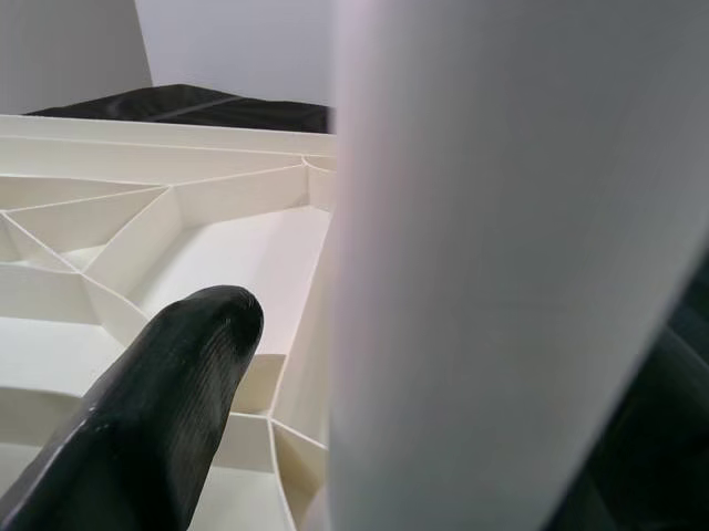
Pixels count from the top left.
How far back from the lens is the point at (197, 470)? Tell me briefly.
Along the camera's viewing axis, the point at (197, 470) is 67 mm out.

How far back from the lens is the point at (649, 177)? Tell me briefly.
Along the camera's viewing axis, the point at (649, 177) is 51 mm out.

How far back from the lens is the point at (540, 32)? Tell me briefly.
Along the camera's viewing axis, the point at (540, 32) is 43 mm out.

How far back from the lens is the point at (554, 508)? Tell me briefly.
Along the camera's viewing axis, the point at (554, 508) is 67 mm out.

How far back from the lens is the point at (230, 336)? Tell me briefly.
Along the camera's viewing axis, the point at (230, 336) is 79 mm out.

